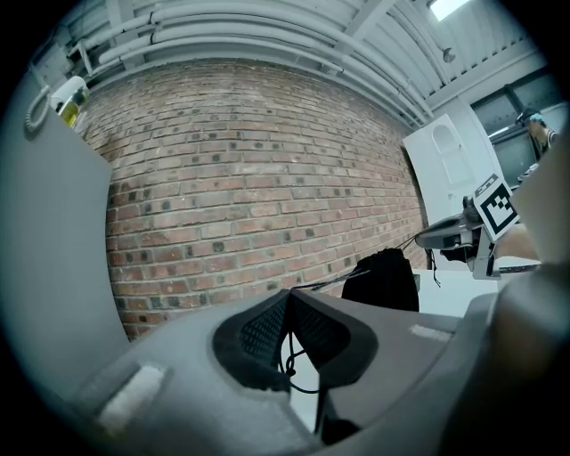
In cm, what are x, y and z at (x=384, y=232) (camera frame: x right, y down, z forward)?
(61.2, 4.0, 73.9)

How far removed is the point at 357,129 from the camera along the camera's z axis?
80.7 cm

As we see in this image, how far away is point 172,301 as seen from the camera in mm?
354

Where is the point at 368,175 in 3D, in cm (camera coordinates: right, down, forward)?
(51.9, -32.4, 75.4)

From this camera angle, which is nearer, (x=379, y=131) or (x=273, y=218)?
(x=273, y=218)

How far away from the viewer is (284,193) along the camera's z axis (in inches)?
21.41

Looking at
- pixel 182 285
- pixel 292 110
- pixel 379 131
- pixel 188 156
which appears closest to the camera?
pixel 182 285

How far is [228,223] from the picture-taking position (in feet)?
1.505

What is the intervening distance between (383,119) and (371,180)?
104.1 cm

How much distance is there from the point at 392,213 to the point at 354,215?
1.326 feet

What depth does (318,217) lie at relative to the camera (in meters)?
0.584

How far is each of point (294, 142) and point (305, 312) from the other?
0.693 meters

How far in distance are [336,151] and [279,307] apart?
816 millimetres

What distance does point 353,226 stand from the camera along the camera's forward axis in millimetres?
648

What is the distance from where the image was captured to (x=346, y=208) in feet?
2.120

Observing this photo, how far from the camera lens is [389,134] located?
3.336ft

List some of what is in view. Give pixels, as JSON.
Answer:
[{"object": "bag", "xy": [385, 280]}]

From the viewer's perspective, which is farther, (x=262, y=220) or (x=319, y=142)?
(x=319, y=142)
